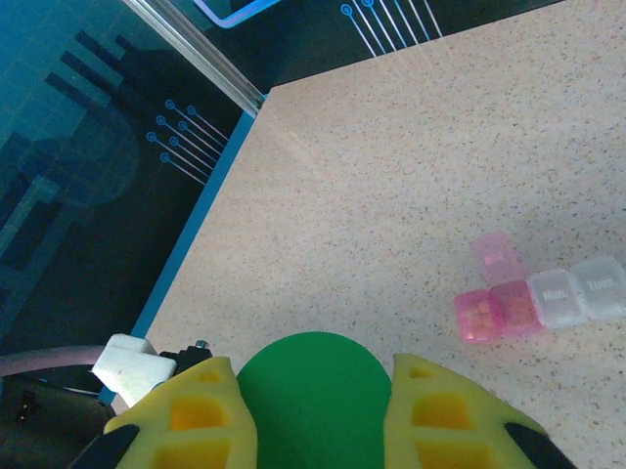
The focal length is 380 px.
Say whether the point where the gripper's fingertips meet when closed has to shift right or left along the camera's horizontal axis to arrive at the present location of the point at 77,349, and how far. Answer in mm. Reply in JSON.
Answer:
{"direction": "left", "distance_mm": 92}

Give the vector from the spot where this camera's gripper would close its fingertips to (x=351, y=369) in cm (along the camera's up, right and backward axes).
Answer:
(0.7, 0.6, 1.3)

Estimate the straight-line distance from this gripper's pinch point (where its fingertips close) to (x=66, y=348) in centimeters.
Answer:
11.0

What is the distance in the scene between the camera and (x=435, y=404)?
0.07 meters

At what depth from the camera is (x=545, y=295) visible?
0.900 ft

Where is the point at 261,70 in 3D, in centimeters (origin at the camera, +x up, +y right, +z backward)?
(32.7, -10.3, -74.4)

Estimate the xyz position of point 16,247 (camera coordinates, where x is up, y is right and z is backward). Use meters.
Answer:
(-0.014, -0.444, -0.564)

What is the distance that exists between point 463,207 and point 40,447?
361 millimetres

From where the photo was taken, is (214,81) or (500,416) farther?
(214,81)

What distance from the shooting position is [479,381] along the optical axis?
0.977 feet

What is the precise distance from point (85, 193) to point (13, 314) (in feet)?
0.69

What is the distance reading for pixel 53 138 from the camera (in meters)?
0.59

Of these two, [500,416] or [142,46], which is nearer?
[500,416]

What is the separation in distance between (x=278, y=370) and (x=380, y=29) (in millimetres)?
581

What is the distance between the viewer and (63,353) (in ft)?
0.47

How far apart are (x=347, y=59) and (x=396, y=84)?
13.6cm

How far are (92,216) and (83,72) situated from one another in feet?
0.76

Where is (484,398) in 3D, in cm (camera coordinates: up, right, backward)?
(-2.9, 3.1, -6.8)

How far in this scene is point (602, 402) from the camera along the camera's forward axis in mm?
248

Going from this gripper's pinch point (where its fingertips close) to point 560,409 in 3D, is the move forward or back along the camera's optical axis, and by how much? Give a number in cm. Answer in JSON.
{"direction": "forward", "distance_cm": 16.5}

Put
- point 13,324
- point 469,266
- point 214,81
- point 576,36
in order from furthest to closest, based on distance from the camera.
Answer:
1. point 214,81
2. point 13,324
3. point 576,36
4. point 469,266

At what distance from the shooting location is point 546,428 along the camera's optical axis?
0.26m

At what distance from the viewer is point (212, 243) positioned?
2.099 ft

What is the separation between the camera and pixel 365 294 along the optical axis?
40.3 cm

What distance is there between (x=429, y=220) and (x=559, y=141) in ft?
0.45

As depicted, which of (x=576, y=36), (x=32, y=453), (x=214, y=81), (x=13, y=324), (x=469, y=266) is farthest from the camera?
(x=214, y=81)

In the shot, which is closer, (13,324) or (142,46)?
(13,324)
